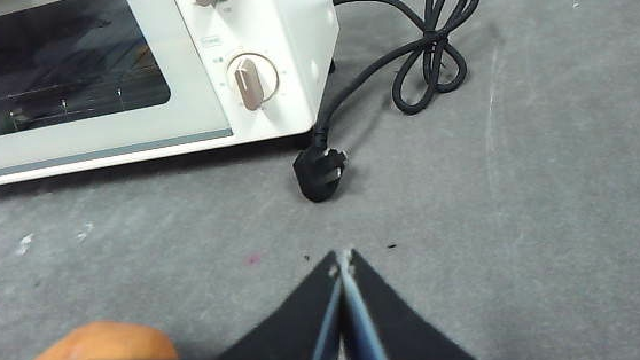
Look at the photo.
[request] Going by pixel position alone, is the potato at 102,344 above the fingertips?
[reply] No.
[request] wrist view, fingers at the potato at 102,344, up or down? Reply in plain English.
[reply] Shift down, then it points at the potato at 102,344.
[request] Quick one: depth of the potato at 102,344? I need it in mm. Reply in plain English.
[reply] It's about 222 mm away.
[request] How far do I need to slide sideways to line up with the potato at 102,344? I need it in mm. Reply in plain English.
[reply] Looks like 102 mm to the left.
